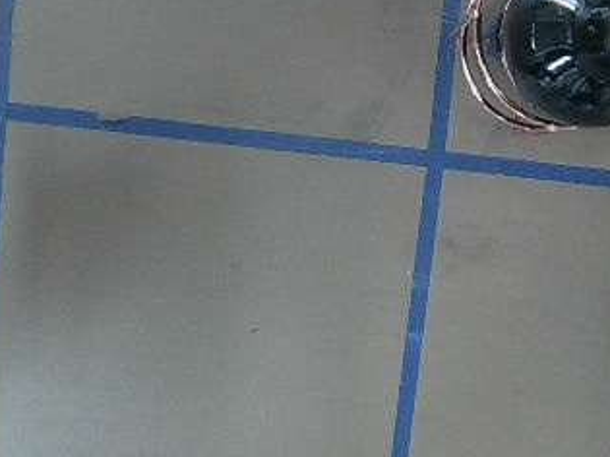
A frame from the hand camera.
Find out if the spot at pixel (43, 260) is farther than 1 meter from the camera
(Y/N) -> N.
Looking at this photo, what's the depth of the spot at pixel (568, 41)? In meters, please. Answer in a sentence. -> The distance between the lens and the spot at pixel (568, 41) is 0.322 meters.
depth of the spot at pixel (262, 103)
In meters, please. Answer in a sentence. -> From the viewpoint of this photo, the spot at pixel (262, 103) is 0.508 meters away.
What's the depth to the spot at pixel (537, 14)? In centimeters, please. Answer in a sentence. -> From the viewpoint of this photo, the spot at pixel (537, 14) is 33.4 centimeters away.
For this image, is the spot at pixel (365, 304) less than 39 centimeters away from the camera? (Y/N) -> N.
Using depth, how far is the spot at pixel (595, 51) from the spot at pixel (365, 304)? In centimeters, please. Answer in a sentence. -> A string stretched from the spot at pixel (595, 51) to the spot at pixel (365, 304) would measure 23.7 centimeters.
